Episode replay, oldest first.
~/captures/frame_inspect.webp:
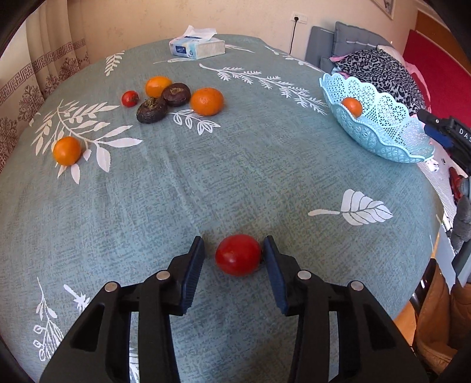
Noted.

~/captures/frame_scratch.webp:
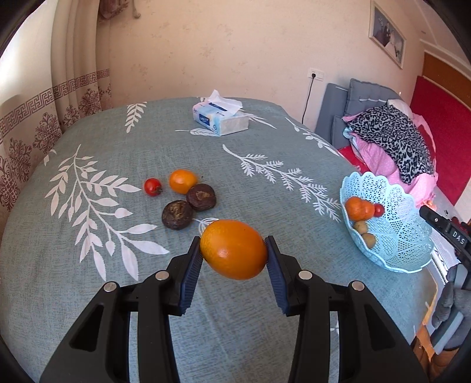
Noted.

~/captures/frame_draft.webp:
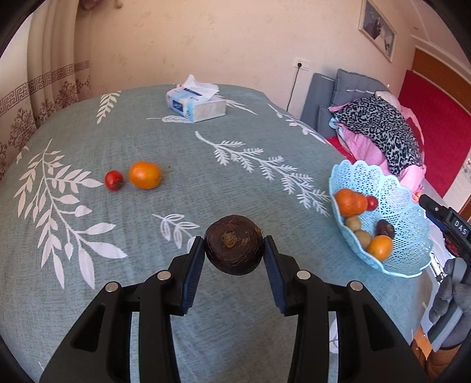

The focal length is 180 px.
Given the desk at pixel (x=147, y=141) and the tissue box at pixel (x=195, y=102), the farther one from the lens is the tissue box.
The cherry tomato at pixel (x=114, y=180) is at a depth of 20 centimetres.
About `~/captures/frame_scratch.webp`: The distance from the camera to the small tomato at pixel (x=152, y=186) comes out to 25 centimetres.
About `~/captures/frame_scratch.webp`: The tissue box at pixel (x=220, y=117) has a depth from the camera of 38 centimetres.
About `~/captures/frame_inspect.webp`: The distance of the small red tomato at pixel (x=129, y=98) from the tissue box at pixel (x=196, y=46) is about 22 centimetres.
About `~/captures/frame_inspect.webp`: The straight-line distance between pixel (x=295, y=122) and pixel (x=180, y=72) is 25 centimetres.
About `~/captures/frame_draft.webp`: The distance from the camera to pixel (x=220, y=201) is 23 centimetres.
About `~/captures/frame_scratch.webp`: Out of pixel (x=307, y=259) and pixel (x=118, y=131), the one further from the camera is pixel (x=118, y=131).
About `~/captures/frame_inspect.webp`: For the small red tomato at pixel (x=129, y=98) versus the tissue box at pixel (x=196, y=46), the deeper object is the tissue box.
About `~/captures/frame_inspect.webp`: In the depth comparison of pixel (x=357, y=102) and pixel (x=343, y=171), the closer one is pixel (x=343, y=171).
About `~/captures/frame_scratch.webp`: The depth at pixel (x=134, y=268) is 17 centimetres.
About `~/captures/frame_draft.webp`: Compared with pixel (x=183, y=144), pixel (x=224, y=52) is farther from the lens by 65 centimetres.
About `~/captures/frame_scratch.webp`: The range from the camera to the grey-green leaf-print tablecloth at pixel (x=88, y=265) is 16 centimetres.
